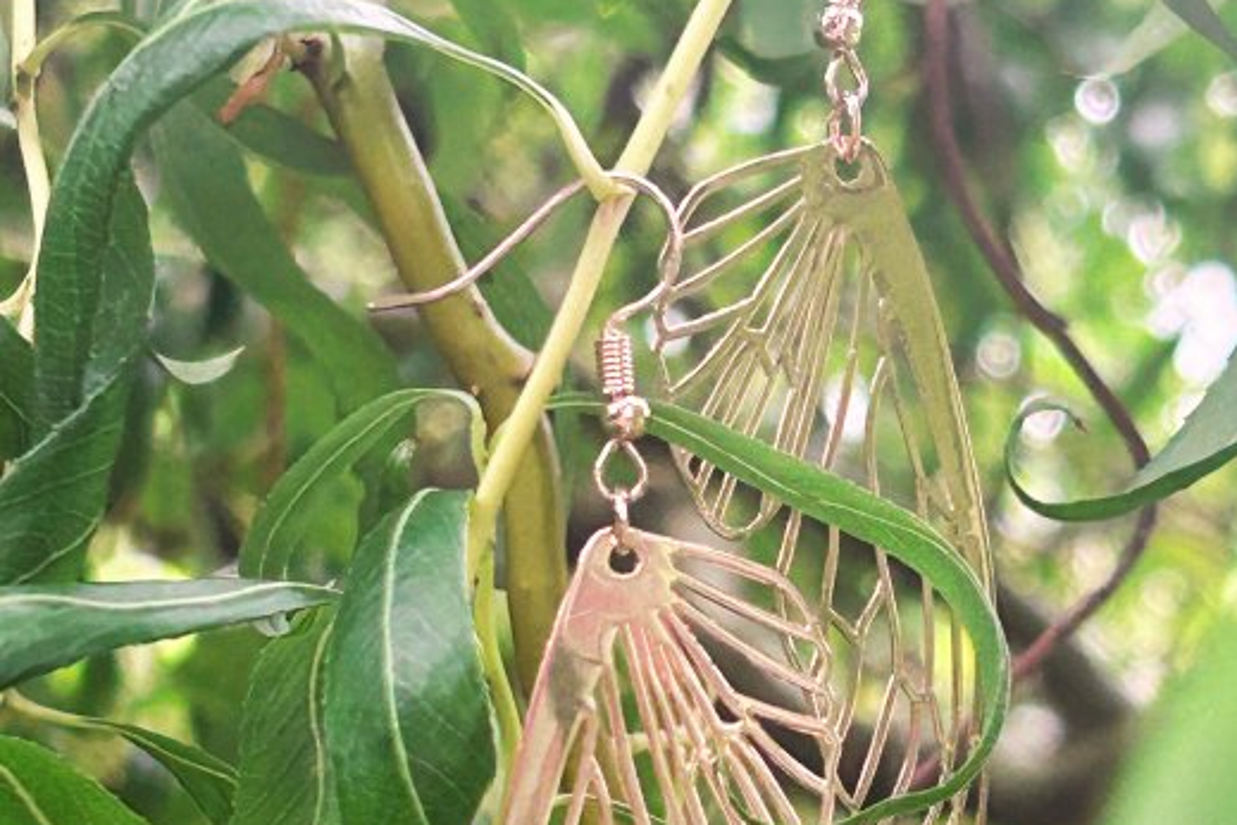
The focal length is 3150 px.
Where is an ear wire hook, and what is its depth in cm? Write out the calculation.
Position in the image: (518, 239)
Endpoints: (368, 311), (663, 194)
Apparent size = sqrt((663 - 368)^2 + (311 - 194)^2) = 317 px
Real size: about 2.0 cm
Depth = focal length * real size / apparent size = 3150 * 2.0 / 317 = 19.9 cm
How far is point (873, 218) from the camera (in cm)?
23.6
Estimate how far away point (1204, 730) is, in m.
0.153
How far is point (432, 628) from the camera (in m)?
0.187
